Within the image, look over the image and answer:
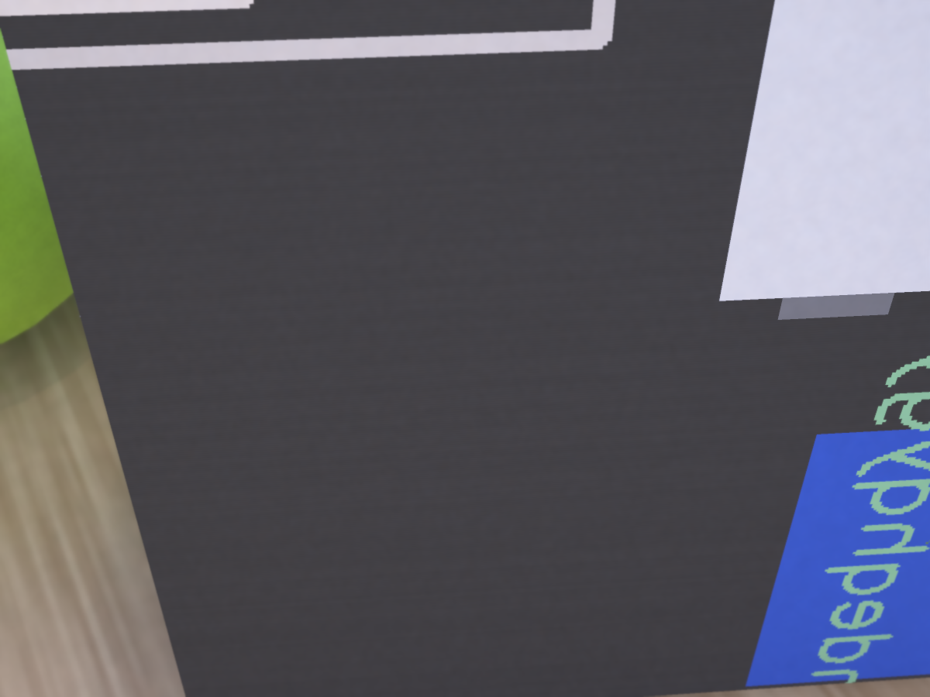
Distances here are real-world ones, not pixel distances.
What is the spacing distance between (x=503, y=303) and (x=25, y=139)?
108 mm

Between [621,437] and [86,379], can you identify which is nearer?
[621,437]

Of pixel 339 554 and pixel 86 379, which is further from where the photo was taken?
pixel 86 379

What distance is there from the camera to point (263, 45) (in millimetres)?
101

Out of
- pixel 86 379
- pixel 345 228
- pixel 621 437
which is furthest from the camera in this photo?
pixel 86 379

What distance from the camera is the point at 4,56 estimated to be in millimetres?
193

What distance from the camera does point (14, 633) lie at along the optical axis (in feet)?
0.600

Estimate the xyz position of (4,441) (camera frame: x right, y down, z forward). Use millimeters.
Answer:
(-83, 17, 214)

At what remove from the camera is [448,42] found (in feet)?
0.337

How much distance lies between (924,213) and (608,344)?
0.112ft

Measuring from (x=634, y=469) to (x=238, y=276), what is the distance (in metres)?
0.053

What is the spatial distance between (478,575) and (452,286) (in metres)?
0.047

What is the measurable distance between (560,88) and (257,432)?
5.2 cm

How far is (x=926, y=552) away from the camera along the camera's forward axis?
0.156m

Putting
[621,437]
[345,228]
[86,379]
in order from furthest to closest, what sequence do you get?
[86,379]
[621,437]
[345,228]

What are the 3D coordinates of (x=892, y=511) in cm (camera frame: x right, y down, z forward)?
(5.4, 2.1, 15.0)

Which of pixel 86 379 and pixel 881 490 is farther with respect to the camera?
pixel 86 379

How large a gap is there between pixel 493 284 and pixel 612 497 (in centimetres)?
3.7

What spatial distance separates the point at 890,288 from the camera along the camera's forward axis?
12.5 centimetres

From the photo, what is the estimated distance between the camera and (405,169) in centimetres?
11.1

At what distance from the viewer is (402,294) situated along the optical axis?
121 mm

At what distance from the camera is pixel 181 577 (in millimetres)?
148

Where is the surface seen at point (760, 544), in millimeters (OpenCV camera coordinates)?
(38, 25, 152)
